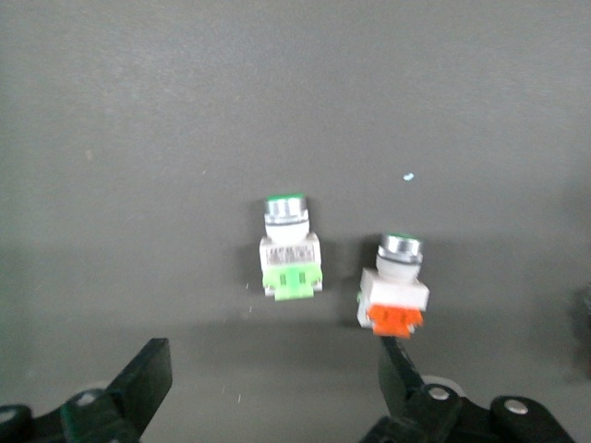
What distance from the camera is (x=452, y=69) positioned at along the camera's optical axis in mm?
229

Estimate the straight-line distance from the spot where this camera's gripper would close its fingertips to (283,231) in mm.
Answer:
80

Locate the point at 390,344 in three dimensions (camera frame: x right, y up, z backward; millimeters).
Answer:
(36, -46, -138)

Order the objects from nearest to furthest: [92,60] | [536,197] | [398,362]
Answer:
[398,362]
[92,60]
[536,197]

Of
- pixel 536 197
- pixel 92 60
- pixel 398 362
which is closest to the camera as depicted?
pixel 398 362

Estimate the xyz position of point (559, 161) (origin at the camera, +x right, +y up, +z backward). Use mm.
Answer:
(179, 44, -244)

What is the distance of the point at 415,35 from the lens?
224 millimetres

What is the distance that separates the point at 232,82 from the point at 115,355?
202mm

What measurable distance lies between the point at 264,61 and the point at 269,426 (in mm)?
256

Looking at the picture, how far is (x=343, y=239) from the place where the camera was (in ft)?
0.804

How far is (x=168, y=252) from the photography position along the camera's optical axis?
239mm

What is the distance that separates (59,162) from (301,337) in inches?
7.76

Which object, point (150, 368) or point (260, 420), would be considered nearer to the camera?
point (150, 368)

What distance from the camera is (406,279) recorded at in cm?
22.6

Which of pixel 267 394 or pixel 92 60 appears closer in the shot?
pixel 92 60

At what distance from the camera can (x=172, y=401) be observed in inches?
10.14

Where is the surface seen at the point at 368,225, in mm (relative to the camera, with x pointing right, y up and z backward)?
(48, 0, -244)

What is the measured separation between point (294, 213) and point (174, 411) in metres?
0.172

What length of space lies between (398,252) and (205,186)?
13.0cm

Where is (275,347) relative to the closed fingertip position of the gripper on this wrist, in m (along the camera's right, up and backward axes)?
(-0.006, -0.025, -0.091)

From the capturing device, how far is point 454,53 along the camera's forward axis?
22.7 cm

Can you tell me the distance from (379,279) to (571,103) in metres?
0.174

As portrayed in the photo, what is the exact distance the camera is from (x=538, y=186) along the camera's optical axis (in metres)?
0.246

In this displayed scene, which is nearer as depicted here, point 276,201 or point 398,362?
point 398,362

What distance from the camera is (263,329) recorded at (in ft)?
0.828

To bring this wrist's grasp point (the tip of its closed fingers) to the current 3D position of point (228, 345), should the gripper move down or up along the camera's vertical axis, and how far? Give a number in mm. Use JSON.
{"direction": "down", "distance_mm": 23}

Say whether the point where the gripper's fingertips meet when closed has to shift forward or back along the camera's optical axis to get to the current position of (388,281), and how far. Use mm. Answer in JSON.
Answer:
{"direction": "forward", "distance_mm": 62}
